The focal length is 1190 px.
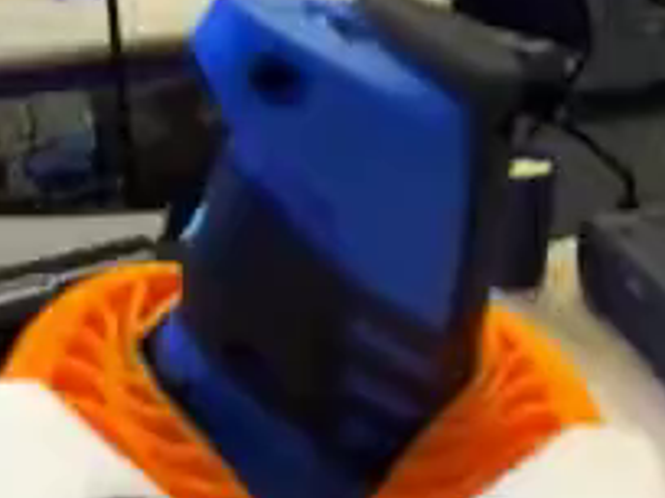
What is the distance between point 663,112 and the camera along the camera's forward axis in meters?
3.961

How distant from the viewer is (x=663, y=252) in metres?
0.887

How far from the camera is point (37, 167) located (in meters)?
2.931

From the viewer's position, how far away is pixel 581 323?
3.006ft

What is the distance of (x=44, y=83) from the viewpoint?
7.026 ft

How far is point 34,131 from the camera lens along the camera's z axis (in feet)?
10.174

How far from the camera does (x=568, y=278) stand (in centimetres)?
98.7

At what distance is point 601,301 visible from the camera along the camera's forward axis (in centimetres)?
92.2

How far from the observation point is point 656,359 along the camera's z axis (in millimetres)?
842
